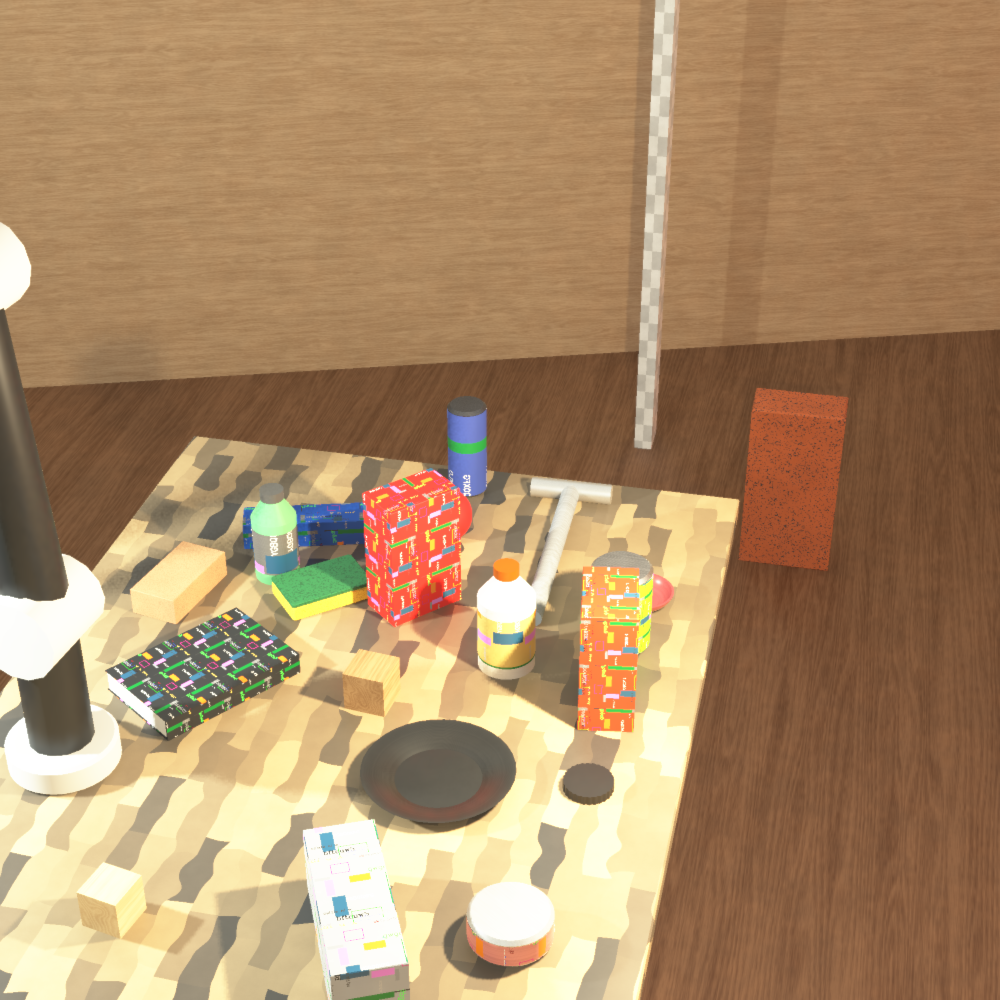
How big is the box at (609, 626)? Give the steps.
Actual span ≈ 18.3 cm
Opposite edges: (606, 730), (611, 567)
Apparent span = sqrt((611 - 606)^2 + (730 - 567)^2) = 163 px
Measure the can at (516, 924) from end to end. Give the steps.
Actual span ≈ 8.2 cm
Opposite edges: (467, 924), (553, 924)
Apparent span = 553 - 467 = 86 px
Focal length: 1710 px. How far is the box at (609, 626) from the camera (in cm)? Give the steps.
Distance from the camera = focal length * actual span / apparent span = 1710 * 18.3 / 163 = 192.0 cm
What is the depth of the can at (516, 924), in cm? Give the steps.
Distance from the camera = focal length * actual span / apparent span = 1710 * 8.2 / 86 = 163.0 cm
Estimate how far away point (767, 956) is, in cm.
284.3
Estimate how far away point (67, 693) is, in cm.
180.9
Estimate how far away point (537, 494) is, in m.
2.344
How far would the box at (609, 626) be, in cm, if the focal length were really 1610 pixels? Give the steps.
Distance from the camera = focal length * actual span / apparent span = 1610 * 18.3 / 163 = 180.8 cm
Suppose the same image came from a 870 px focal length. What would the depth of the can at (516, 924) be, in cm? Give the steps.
Distance from the camera = focal length * actual span / apparent span = 870 * 8.2 / 86 = 83.0 cm
